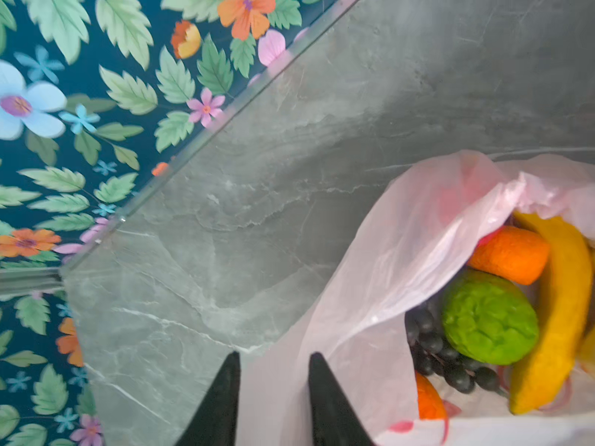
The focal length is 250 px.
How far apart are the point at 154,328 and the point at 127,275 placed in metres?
0.098

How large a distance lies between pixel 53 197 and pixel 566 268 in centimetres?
58.5

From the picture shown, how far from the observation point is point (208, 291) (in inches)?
13.76

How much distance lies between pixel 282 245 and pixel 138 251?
260 mm

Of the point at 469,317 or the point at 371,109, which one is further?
the point at 371,109

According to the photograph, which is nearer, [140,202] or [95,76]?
[95,76]

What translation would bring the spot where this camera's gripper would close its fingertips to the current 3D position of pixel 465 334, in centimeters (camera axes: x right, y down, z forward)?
(14.4, 3.2, 12.0)

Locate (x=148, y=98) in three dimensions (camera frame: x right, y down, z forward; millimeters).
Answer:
(-195, -152, 309)

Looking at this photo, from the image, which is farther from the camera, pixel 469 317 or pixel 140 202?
pixel 140 202

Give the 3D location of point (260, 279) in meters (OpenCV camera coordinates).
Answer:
(-0.051, 0.070, 0.327)

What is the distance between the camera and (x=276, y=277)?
320mm

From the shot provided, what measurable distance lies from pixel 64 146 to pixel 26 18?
0.460ft

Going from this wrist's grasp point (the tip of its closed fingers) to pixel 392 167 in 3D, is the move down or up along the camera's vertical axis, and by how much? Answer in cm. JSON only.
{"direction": "up", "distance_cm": 11.0}

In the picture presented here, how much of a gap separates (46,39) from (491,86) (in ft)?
1.420

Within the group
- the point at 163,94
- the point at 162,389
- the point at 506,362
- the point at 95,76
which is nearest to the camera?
the point at 506,362

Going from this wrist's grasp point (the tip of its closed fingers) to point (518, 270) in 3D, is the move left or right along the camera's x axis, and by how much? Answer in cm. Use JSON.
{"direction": "right", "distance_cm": 18.2}

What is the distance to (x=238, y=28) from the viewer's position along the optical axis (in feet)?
0.998

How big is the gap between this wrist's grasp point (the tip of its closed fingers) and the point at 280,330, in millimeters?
233

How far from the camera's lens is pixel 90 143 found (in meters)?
0.312

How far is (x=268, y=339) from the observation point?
317mm

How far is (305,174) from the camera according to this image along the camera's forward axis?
321mm

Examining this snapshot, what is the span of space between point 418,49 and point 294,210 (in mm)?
220

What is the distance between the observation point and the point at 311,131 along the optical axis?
1.063 feet

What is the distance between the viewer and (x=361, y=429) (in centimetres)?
6.2

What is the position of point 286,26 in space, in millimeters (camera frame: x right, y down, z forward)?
(-17, -248, 337)

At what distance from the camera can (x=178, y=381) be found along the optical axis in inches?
13.85

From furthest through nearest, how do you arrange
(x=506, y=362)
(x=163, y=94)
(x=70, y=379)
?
(x=70, y=379), (x=163, y=94), (x=506, y=362)
